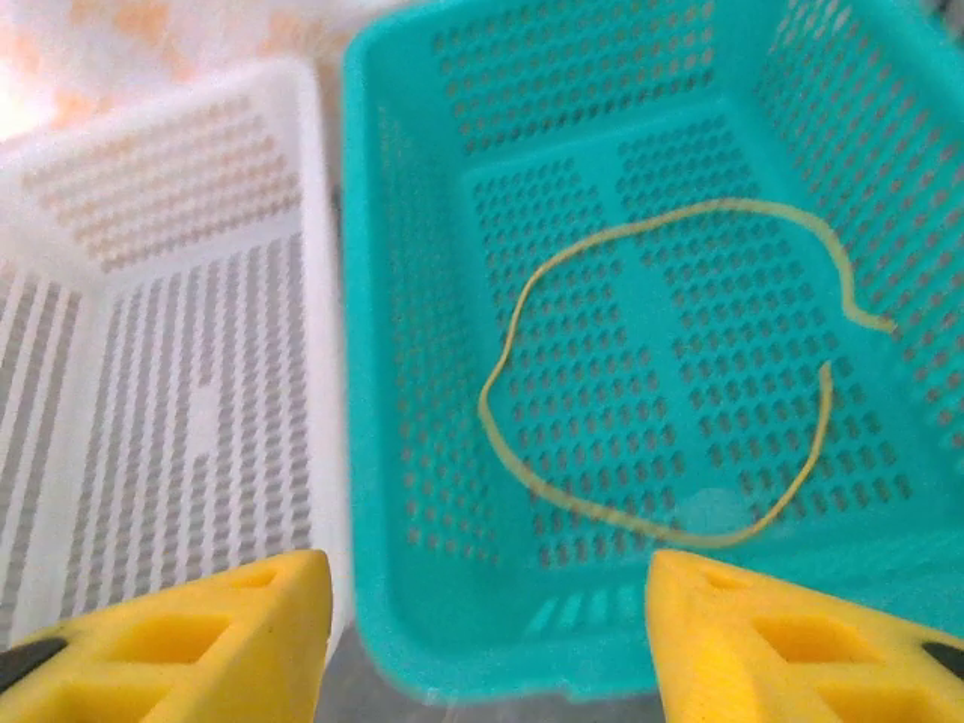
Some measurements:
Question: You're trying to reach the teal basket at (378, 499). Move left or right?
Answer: left

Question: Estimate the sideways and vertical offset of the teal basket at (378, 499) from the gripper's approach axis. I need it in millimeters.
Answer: left: 38 mm, down: 59 mm

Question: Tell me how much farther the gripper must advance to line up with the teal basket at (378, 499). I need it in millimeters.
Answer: 91 mm

